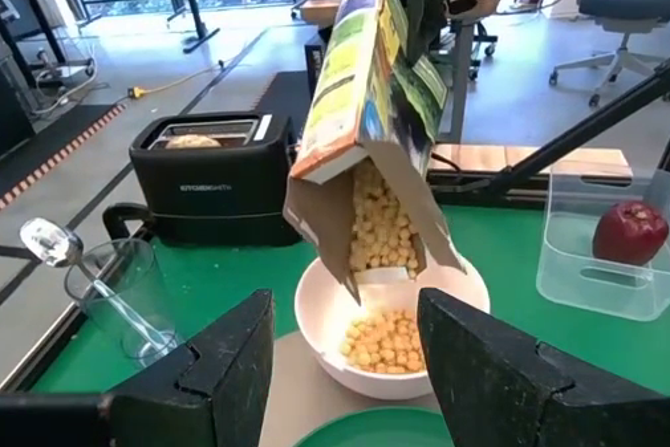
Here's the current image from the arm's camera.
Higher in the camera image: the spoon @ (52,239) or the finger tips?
The spoon @ (52,239) is higher in the camera image.

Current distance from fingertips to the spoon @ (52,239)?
The spoon @ (52,239) sits 0.401m from the gripper's fingertips.

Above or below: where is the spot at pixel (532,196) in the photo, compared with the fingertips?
The spot at pixel (532,196) appears above the fingertips in the photo.

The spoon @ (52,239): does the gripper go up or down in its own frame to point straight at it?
To aim directly at the spoon @ (52,239), the end effector must shift, in its own frame, down.

